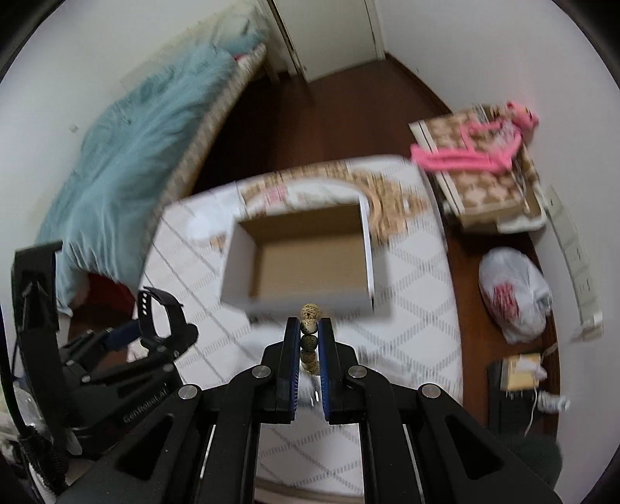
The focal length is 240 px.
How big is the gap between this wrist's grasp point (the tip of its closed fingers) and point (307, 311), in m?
0.01

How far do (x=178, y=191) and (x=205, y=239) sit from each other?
30.4cm

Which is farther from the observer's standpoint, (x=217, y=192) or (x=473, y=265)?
(x=473, y=265)

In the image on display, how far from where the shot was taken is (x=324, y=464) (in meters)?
0.22

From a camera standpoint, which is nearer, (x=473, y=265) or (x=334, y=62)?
(x=473, y=265)

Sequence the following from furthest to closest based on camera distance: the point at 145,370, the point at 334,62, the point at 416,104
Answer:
the point at 334,62
the point at 416,104
the point at 145,370

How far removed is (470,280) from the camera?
0.66 m

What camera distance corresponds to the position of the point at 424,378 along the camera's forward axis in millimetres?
233

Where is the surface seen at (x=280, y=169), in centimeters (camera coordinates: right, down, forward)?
(-13.8, -46.7, 111.4)

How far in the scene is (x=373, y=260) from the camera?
1.037ft

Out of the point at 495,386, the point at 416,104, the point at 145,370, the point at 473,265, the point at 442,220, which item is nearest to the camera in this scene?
the point at 145,370

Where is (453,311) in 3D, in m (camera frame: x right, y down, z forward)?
(0.182, 0.060, 0.255)

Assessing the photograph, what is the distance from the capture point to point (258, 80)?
177.1 cm

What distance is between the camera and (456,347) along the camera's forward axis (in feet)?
0.77

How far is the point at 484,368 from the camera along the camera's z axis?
1.741 ft

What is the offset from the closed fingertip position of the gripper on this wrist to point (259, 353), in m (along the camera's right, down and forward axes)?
(-0.067, 0.085, 0.173)

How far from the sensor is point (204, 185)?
4.048ft

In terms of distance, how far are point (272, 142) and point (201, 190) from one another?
1.620 ft

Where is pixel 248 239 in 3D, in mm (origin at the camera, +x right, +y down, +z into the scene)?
(-89, -37, 352)

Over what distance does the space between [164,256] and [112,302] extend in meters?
0.45

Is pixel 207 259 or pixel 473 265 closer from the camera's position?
pixel 207 259

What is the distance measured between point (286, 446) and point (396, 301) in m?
0.23

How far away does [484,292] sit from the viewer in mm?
566

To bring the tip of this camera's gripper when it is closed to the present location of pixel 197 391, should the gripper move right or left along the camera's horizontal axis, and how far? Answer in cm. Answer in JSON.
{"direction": "left", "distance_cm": 3.5}

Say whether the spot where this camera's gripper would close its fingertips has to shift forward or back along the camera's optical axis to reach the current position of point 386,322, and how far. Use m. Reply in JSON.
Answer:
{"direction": "forward", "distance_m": 0.147}

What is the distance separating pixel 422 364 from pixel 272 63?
2.46m

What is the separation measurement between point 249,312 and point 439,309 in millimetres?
250
